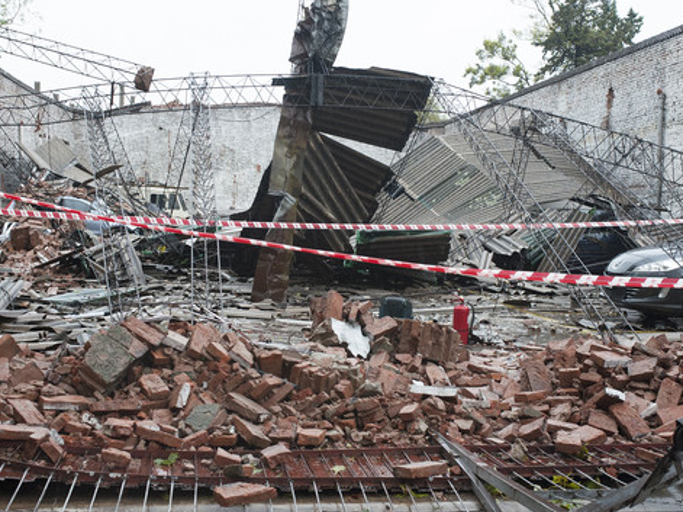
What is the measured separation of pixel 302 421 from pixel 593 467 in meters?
2.03

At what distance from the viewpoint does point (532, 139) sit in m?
13.1

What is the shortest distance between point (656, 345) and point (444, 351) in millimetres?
2094

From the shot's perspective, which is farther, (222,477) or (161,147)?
(161,147)

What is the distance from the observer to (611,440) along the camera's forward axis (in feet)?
15.3

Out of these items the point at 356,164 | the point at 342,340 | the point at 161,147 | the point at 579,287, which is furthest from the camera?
the point at 161,147

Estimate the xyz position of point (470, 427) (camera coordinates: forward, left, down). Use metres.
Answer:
(4.67, -0.96, 1.27)

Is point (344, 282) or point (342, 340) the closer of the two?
point (342, 340)

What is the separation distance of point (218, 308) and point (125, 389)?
5818 millimetres

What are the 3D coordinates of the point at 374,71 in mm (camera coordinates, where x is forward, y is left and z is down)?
(11333, -616, -3405)

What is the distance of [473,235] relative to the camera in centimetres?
1511

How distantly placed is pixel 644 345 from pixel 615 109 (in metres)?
17.1

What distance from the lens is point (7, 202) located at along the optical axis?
26.0 meters

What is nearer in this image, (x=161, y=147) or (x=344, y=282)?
(x=344, y=282)

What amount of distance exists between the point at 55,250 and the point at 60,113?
59.3 ft

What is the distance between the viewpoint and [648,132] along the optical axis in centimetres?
1940

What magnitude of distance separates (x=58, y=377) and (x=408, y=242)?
367 inches

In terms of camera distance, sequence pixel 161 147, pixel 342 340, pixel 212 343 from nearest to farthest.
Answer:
pixel 212 343 < pixel 342 340 < pixel 161 147

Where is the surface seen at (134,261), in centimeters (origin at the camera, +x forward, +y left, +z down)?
(1179, 393, 10)

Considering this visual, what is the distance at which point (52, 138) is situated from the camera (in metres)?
30.9

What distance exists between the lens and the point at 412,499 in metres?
3.80

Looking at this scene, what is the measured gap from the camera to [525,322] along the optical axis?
10.2 metres

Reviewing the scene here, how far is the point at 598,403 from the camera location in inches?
196
